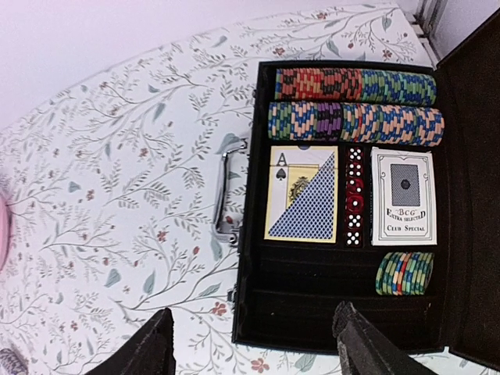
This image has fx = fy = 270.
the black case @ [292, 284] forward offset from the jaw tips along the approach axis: 4.2 inches
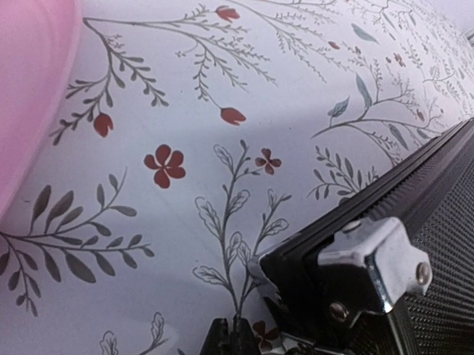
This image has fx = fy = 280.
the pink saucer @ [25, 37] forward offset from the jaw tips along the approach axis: 2.0 inches
